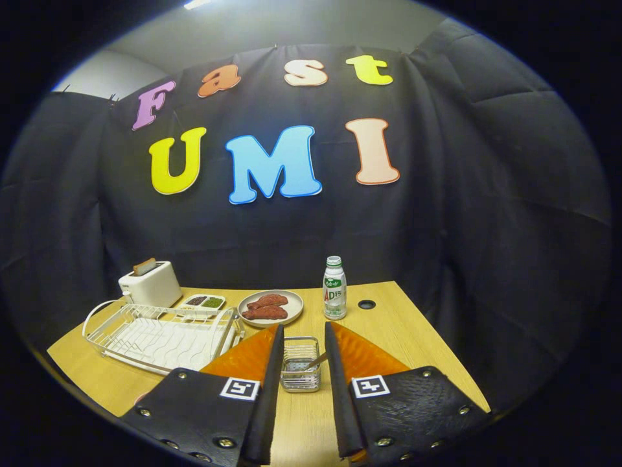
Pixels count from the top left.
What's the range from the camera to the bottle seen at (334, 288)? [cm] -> 51.1 centimeters
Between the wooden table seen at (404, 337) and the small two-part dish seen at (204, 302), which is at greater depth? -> The small two-part dish
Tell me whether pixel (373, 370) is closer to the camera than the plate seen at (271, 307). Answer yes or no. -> Yes
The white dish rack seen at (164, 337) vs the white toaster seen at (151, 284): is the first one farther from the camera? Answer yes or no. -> No
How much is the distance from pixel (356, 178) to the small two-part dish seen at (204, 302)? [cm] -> 71.9 centimeters
